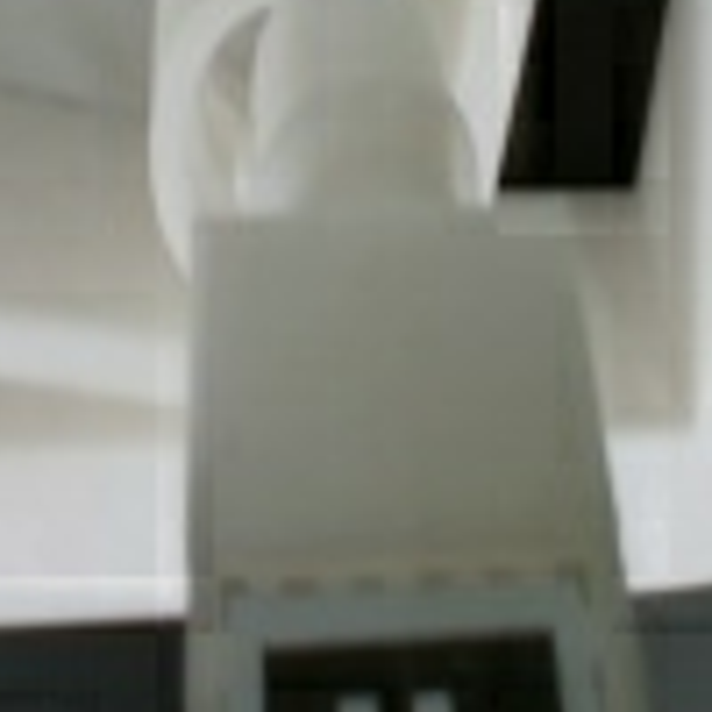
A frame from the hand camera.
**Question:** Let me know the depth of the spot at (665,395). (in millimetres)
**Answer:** 162 mm.

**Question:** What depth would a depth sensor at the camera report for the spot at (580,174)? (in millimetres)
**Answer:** 177 mm.

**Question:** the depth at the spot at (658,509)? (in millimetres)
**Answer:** 166 mm.

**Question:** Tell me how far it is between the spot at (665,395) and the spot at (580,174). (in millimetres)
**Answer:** 26 mm.

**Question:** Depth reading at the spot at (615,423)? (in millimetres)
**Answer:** 160 mm.

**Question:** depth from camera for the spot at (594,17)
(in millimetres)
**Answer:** 165 mm.

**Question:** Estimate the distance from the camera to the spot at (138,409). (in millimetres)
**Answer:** 154 mm.

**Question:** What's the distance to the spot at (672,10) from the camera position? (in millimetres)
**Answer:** 164 mm.

